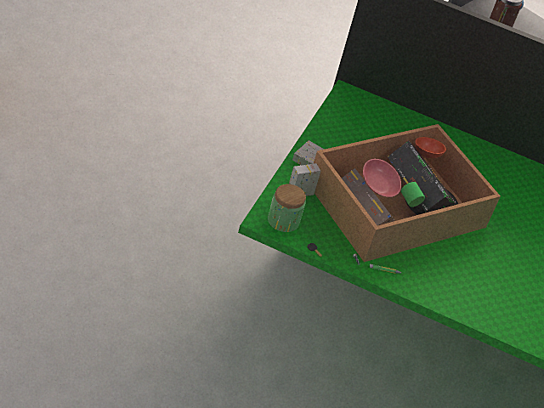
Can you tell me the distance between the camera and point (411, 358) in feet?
11.80

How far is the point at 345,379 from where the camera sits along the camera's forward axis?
3482 mm

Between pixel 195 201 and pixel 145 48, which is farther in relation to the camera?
pixel 145 48

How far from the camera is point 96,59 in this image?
4391mm

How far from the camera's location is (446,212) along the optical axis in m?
2.83

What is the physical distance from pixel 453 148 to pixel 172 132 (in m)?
1.45

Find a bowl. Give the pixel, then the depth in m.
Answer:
(382, 178), 2.911 m

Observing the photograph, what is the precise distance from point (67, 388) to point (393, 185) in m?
1.16

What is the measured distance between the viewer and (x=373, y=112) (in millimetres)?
3250

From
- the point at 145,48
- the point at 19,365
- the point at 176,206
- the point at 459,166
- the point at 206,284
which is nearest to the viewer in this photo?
the point at 459,166

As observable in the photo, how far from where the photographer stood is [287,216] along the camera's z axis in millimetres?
2776

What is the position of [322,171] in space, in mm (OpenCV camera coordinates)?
(133, -86, 2887)

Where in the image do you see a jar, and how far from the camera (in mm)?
[286, 208], 2764 mm

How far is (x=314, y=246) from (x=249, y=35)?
209.1 centimetres

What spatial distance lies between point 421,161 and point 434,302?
1.347 ft

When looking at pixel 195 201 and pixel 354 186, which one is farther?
pixel 195 201

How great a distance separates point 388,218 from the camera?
110.45 inches

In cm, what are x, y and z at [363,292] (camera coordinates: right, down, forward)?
(31.3, 30.5, 376.3)

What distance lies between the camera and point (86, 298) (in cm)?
351.6
